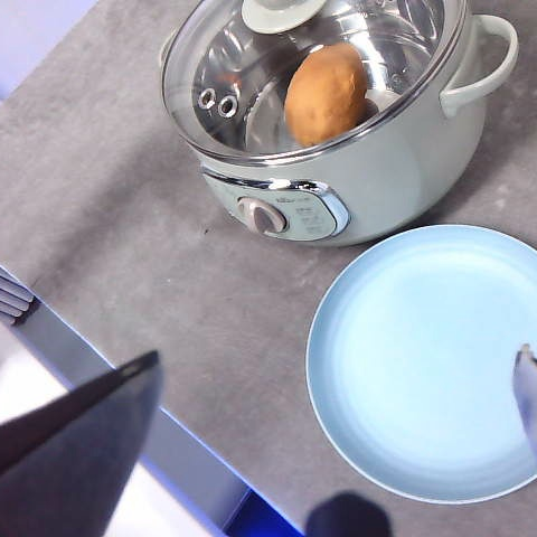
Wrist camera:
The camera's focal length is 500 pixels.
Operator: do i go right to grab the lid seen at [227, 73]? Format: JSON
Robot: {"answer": false}
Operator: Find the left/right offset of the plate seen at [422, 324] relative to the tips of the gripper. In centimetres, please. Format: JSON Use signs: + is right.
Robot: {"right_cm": 6.4}
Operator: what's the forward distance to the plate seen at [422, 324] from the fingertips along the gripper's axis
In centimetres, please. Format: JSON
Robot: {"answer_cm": 22.9}
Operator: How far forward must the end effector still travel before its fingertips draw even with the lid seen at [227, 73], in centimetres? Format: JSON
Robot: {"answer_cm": 35.3}
